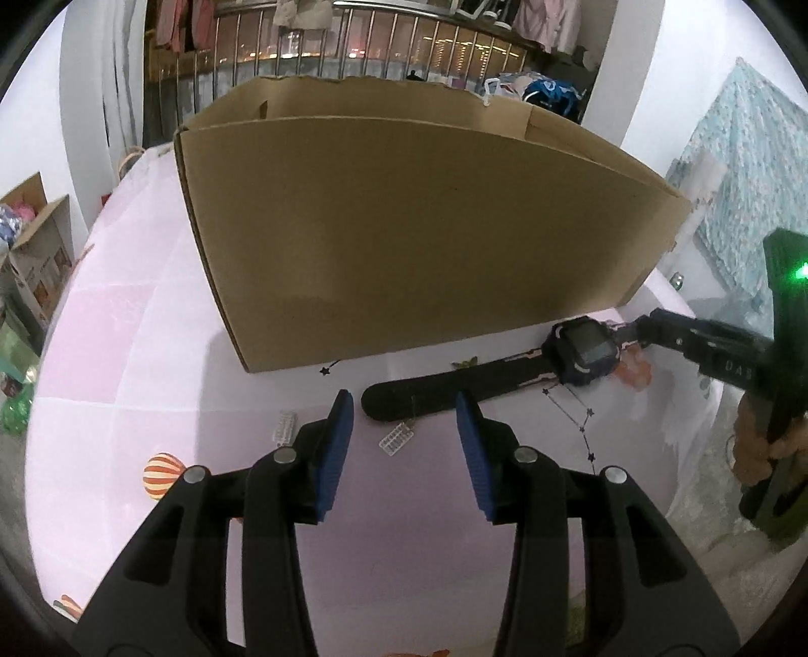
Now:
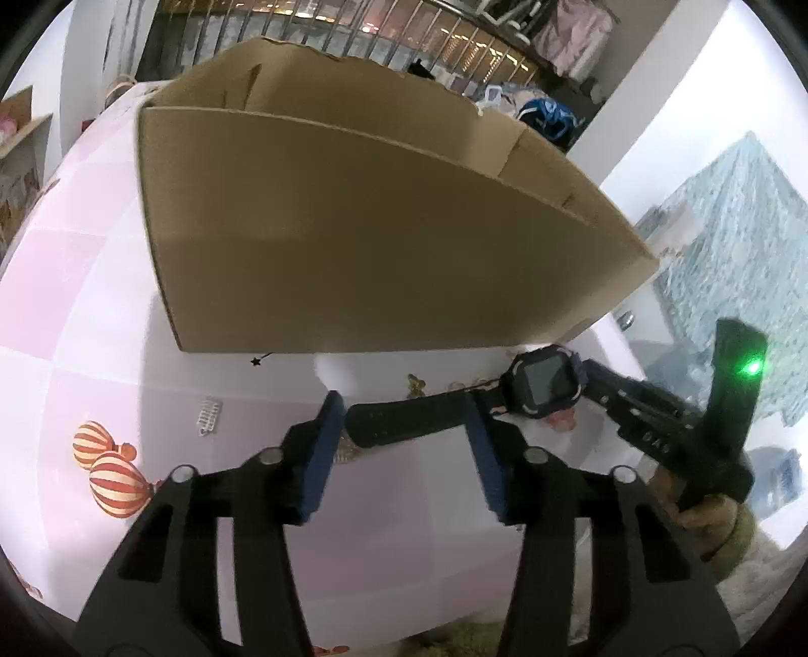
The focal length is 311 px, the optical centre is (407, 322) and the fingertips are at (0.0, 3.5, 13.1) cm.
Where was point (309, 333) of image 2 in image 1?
[368, 336]
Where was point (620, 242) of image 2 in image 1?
[645, 183]
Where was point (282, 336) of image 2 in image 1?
[344, 343]
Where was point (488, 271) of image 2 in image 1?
[527, 239]
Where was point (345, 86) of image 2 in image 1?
[351, 104]
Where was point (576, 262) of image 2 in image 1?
[608, 216]
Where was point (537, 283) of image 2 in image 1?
[577, 243]
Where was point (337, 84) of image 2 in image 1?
[343, 103]
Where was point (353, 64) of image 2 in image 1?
[353, 82]
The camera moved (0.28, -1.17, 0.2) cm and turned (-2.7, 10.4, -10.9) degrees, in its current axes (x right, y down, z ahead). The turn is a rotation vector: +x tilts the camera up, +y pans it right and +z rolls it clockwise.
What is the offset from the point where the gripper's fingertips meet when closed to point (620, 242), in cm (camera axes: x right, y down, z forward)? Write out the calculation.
In image 1: (645, 183)
Lens distortion: too large to triangulate
Depth by eye ~ 12.7 cm
Right of the camera ~ 10.8 cm
Down from the camera ~ -4.1 cm
From the fingertips = (right, down, depth) - fingertips = (10.8, -4.1, 12.7) - (0.0, 3.5, 13.1) = (10.8, -7.6, -0.4) cm
Between the fingers? no
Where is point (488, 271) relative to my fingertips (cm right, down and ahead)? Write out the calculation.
In image 1: (527, 239)
Lens distortion: too large to triangulate
Depth by eye ~ 12.4 cm
Right of the camera = (x - centre x) * depth / focal length = (488 - 407) * 12.4 / 311 = 3.2 cm
Down from the camera = (y - centre y) * depth / focal length = (271 - 322) * 12.4 / 311 = -2.0 cm
From the fingertips = (right, down, depth) - fingertips = (3.2, -2.0, 12.4) - (0.0, 3.5, 13.1) = (3.2, -5.5, -0.7) cm
Between the fingers? no
